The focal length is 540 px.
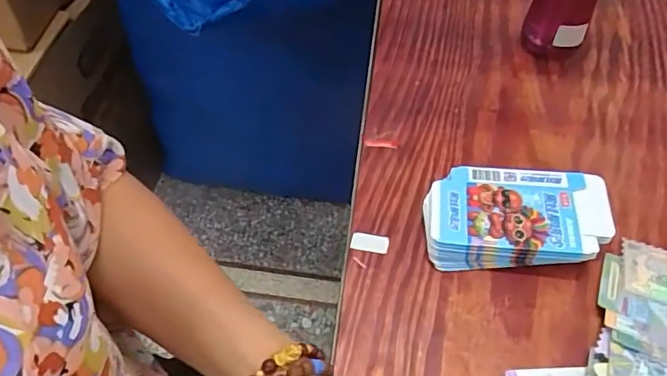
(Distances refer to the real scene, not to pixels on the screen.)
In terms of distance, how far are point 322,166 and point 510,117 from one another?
656mm

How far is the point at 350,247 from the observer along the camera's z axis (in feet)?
1.550

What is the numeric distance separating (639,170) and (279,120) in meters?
0.750

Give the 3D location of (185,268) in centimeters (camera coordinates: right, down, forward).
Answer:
(-8.9, 4.9, 32.6)

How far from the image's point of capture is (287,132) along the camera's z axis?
1.156 m

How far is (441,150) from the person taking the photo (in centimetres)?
53.8

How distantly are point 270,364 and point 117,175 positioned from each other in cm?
16.6

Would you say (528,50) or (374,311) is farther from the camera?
(528,50)

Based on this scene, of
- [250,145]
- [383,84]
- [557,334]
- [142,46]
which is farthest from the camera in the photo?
[250,145]

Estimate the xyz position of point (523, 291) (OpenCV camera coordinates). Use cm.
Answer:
(15.5, 8.5, 44.1)

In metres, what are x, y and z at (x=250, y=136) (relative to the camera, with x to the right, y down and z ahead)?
(-0.183, -0.114, 1.186)

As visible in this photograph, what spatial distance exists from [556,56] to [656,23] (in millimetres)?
151

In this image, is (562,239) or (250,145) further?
(250,145)

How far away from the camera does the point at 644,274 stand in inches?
17.52

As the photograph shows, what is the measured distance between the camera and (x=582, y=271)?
1.468 ft

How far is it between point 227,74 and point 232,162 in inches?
9.71

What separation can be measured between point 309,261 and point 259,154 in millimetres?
267

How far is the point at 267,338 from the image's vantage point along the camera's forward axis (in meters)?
0.302

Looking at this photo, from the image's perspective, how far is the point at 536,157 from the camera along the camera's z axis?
0.542 m

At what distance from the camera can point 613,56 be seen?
24.64 inches

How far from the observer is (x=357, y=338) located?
0.418m

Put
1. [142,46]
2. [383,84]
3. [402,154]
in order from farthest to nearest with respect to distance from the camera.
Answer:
1. [142,46]
2. [383,84]
3. [402,154]
